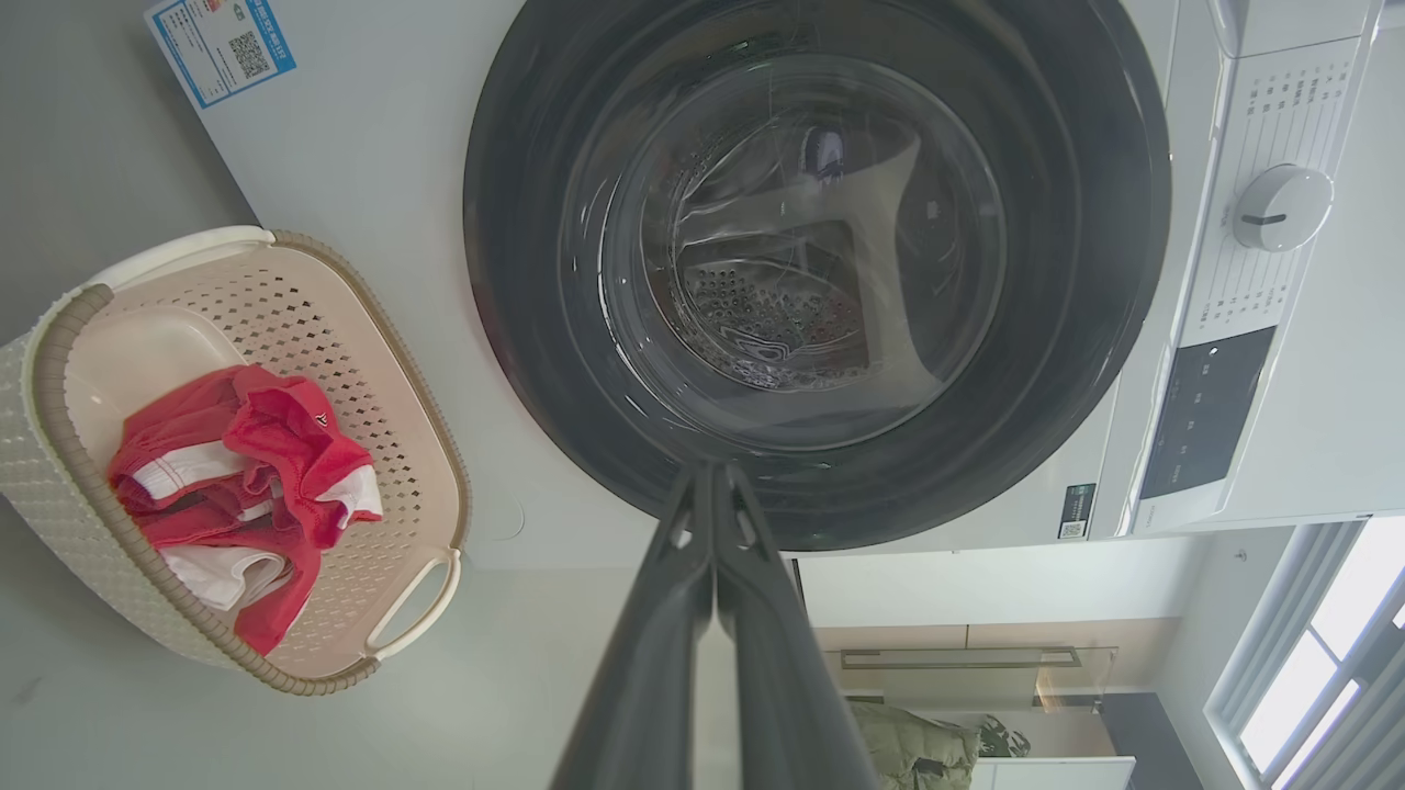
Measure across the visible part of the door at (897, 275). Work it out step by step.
True span ≈ 44.7 cm
Edges: (470, 275), (1158, 275)
Span in the image = 1158 - 470 = 688 px
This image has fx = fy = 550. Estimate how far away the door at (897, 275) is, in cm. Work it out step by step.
Distance from the camera = focal length × true span / span in the image = 550 × 44.7 / 688 = 35.7 cm
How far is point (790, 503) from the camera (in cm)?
44.0
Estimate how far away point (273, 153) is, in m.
0.391
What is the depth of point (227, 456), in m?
0.311
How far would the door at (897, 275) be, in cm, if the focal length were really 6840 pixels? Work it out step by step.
Distance from the camera = focal length × true span / span in the image = 6840 × 44.7 / 688 = 444.4 cm
